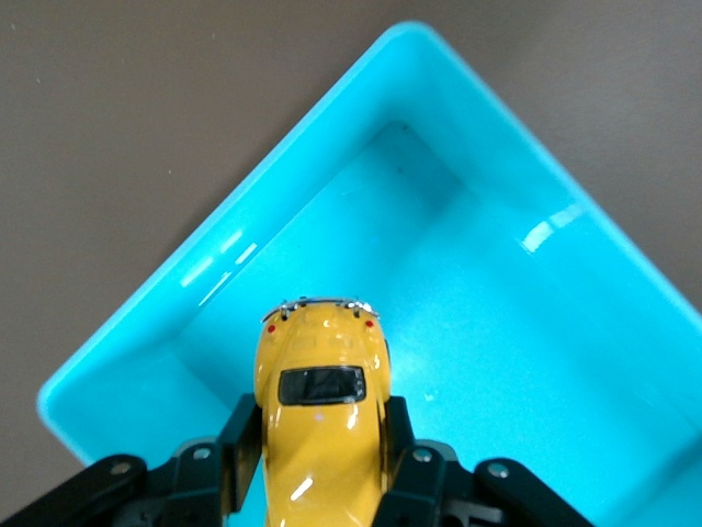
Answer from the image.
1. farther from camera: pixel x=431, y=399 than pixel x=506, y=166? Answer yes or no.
yes
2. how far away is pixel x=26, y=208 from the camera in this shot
Its depth is about 29.3 cm.
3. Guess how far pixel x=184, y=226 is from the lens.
Around 28.8 cm.
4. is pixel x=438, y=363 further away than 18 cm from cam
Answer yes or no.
yes
